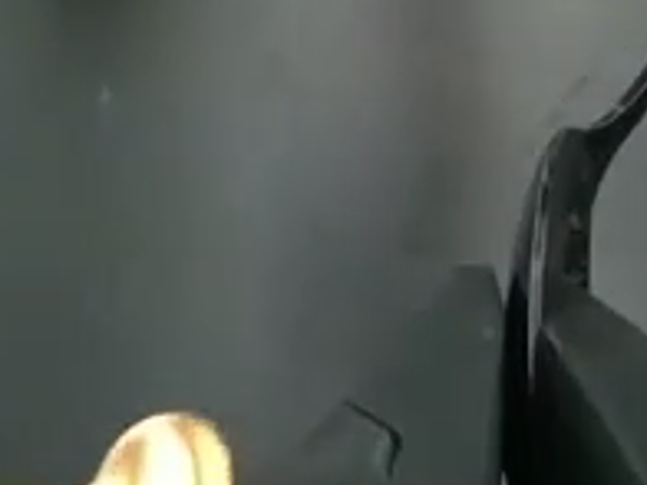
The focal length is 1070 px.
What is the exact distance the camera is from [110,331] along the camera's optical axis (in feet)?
0.990

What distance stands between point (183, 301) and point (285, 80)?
7.5cm

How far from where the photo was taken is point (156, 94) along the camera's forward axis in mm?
327

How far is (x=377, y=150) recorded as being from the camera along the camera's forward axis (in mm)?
320

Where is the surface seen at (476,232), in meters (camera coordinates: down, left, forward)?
(-0.003, -0.045, 0.311)

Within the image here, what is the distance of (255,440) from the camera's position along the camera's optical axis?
0.291 m

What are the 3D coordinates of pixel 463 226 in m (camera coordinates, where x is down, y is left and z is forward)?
(-0.005, -0.041, 0.311)

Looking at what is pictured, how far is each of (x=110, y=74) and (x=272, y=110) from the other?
5.1 centimetres

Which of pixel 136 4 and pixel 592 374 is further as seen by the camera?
pixel 136 4

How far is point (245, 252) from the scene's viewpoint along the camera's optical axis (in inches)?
12.16

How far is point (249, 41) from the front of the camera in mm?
332

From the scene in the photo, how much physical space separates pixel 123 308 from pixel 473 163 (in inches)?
4.29

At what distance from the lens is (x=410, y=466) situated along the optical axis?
2.60 inches

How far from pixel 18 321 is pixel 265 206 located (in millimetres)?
74

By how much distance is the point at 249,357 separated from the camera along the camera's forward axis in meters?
0.299

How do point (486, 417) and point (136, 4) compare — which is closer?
point (486, 417)

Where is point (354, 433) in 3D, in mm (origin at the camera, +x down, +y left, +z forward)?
(12, -2, 71)

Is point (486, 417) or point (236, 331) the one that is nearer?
point (486, 417)

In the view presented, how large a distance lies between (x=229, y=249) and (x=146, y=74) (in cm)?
6.3

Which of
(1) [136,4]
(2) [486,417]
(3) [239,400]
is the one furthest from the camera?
(1) [136,4]

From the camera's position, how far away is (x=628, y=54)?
1.086 feet

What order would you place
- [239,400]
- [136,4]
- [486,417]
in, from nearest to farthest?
[486,417]
[239,400]
[136,4]

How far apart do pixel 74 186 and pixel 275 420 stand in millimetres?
90
